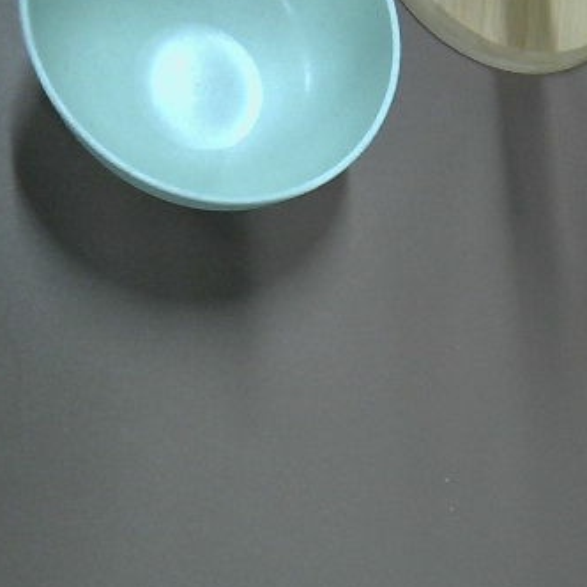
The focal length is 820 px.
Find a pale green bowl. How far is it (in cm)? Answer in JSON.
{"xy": [225, 75], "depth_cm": 33.2}
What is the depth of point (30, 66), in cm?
31.9
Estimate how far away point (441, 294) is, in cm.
36.0
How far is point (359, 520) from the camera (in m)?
0.34
